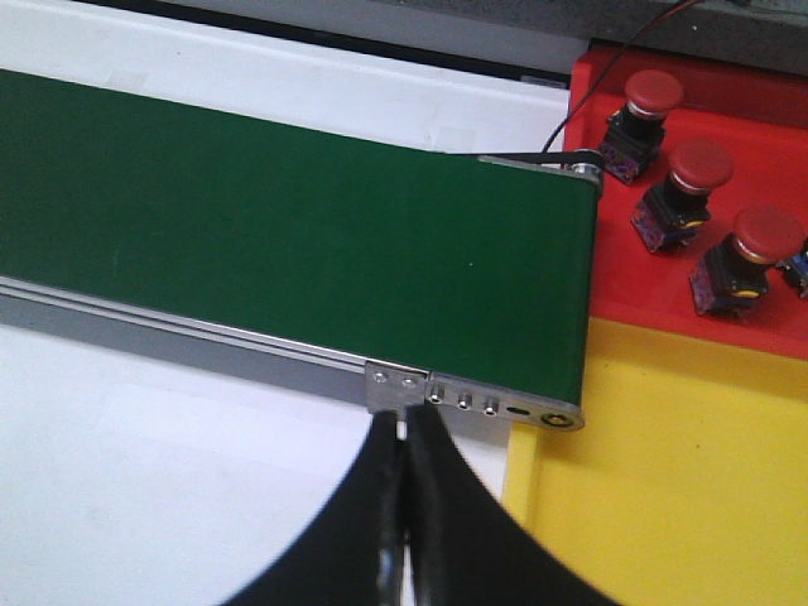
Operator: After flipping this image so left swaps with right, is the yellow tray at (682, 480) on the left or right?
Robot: left
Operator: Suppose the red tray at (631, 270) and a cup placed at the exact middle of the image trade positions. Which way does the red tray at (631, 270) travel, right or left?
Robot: left
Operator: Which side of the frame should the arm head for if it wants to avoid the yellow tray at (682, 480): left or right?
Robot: left
